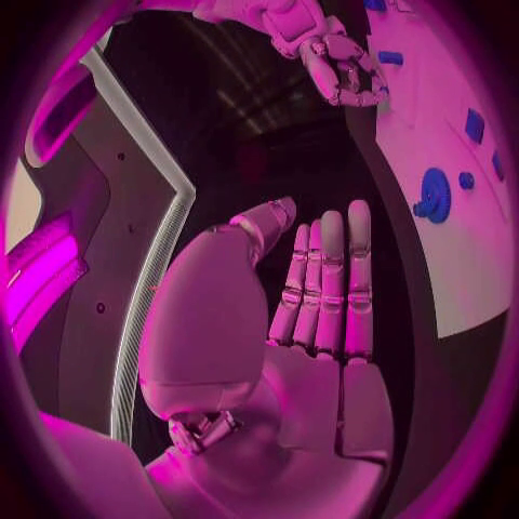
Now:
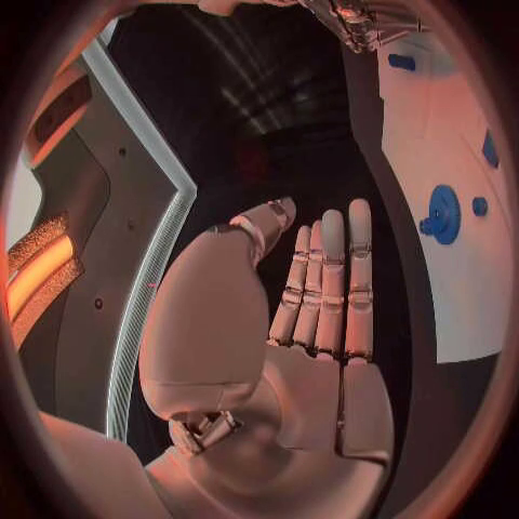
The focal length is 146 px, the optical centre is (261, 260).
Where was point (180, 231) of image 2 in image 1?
[180, 234]
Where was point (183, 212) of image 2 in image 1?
[182, 214]
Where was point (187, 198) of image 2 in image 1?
[186, 200]
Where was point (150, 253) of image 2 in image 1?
[151, 256]
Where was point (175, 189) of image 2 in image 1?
[174, 192]
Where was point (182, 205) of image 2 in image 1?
[181, 207]
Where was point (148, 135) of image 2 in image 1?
[146, 139]
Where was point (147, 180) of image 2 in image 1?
[146, 183]
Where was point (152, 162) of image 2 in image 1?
[151, 166]
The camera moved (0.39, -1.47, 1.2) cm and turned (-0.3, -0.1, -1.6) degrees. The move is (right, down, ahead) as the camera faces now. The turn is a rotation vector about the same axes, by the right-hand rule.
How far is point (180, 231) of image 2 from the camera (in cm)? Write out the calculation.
In image 1: (180, 234)
Lens distortion: too large to triangulate
Estimated depth ≈ 157.2 cm
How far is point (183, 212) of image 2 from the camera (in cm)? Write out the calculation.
In image 1: (182, 214)
Lens distortion: too large to triangulate
Estimated depth ≈ 159.2 cm
